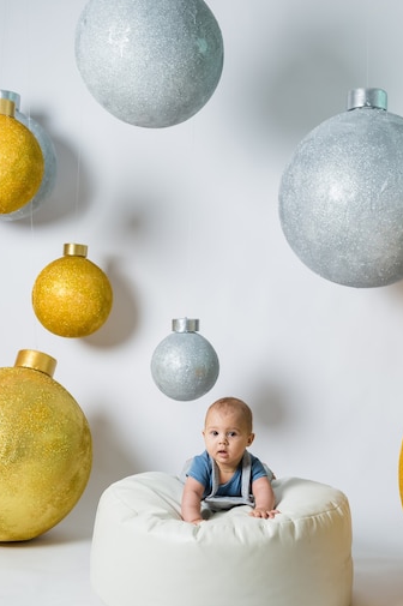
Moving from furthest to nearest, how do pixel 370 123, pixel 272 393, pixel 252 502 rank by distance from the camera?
pixel 272 393
pixel 252 502
pixel 370 123

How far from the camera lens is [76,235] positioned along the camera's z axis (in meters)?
3.10

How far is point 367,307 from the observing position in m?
2.98

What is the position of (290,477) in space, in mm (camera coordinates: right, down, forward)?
(290, 564, 2702)

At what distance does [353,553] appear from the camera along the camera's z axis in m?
2.72

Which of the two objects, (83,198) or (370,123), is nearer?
(370,123)

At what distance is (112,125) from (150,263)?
1.76 feet

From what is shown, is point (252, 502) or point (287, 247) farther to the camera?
point (287, 247)

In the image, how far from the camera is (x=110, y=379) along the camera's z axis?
3072mm

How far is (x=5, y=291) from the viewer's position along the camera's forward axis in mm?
3116

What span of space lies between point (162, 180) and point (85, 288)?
0.61 meters

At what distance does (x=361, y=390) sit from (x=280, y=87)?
1.14 meters

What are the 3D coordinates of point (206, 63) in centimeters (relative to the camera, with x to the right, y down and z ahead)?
(1, -59, 204)

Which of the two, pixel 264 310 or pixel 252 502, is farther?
pixel 264 310

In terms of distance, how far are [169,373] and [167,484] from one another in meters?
0.32

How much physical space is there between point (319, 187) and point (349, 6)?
1419 mm

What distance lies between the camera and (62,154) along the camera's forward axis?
3121mm

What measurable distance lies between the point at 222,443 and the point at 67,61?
163 cm

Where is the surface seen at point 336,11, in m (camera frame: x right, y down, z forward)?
(0.49, -1.07, 3.04)

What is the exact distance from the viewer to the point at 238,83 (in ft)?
10.0

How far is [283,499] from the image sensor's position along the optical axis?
7.57 ft

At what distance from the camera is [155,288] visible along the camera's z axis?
3.07 metres

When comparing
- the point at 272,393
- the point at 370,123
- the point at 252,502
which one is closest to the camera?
the point at 370,123
